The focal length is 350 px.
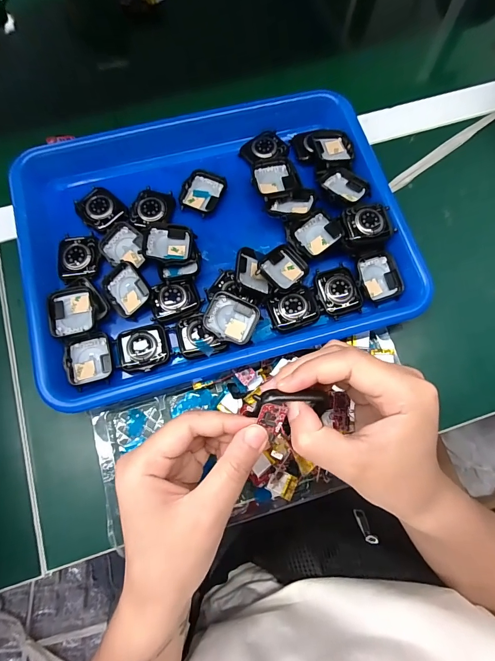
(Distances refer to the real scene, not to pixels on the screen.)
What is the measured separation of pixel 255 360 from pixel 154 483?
13.5cm

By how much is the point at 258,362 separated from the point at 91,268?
0.558 feet

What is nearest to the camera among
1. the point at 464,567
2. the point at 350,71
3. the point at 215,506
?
the point at 215,506

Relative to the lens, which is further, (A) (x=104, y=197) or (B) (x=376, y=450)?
(A) (x=104, y=197)

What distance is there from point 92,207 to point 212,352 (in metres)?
0.177

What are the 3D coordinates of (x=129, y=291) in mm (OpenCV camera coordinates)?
(-104, -34, 307)

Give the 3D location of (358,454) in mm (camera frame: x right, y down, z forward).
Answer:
(59, 66, 186)

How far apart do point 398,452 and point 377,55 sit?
77.93 inches

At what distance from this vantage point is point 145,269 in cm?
31.3

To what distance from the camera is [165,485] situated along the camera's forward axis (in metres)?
0.188

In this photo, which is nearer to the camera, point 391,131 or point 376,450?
point 376,450

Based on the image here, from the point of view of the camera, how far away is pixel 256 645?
0.792 feet

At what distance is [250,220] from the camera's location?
0.331 metres

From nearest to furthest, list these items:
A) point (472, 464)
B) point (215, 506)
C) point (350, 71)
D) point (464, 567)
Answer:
point (215, 506) < point (464, 567) < point (472, 464) < point (350, 71)

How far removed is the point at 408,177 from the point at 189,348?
0.945 feet

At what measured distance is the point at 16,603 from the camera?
2.396 feet

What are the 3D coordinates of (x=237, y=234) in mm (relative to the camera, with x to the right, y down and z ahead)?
(-10, -90, 327)

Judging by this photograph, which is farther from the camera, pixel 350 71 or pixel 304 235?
pixel 350 71

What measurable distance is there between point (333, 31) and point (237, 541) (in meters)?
2.236

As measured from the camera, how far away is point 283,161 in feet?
1.076

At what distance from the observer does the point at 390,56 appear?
154.5 cm

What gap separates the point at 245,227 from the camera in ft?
1.079

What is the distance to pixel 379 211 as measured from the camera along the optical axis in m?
0.307
